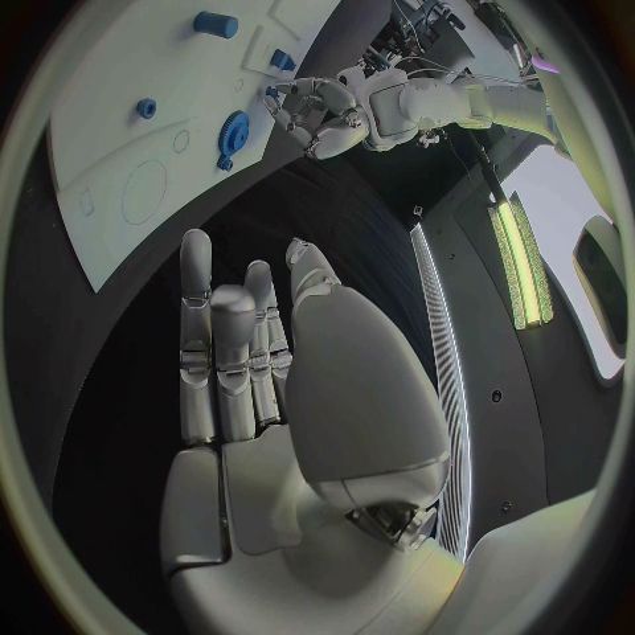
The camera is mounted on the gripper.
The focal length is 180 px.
range to pixel (466,249): 1.71 m
estimated 3D distance, pixel (425,212) to pixel (216,167): 3.63 m
pixel (425,212) range from camera: 2.72 m
deeper object, pixel (195,151) vs pixel (216,167): Pixel (216,167)
pixel (453,218) vs pixel (462,265) farther: Pixel (453,218)
lens-to-pixel (421,246) distance: 2.58 m
